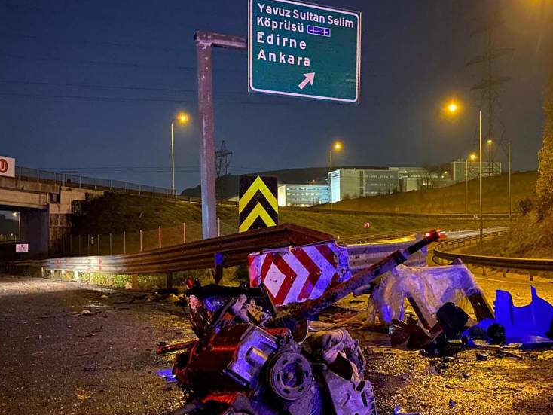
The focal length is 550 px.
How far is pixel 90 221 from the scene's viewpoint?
51444 millimetres

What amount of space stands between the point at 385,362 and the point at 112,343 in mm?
3738

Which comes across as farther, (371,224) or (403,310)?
(371,224)

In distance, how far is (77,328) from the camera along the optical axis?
8.96 meters

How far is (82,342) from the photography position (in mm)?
7649

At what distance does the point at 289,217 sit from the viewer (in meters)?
58.2

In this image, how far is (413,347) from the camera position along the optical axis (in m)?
6.34

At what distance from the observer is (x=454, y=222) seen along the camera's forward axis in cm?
7040

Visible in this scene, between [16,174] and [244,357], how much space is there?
5059 centimetres

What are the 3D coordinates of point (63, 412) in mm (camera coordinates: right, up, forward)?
(-1722, -1665, 4489)

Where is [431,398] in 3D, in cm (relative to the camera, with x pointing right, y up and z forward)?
(130, -161, 447)

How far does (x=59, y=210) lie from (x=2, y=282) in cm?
2942

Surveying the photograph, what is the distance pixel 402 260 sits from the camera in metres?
3.84

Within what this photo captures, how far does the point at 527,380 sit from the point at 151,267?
37.2ft

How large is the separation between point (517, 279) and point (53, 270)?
2150 centimetres

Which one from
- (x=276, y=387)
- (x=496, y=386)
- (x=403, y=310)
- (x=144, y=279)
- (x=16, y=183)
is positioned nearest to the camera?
(x=276, y=387)

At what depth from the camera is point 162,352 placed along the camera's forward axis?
4.24 m

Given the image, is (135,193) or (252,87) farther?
(135,193)

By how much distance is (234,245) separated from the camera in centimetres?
1005

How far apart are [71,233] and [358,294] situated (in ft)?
161

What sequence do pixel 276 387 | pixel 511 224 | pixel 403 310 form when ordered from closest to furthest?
pixel 276 387
pixel 403 310
pixel 511 224

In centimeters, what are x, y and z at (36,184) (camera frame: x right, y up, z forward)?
(-2084, 196, 4964)

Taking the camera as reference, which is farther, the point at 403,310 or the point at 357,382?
the point at 403,310
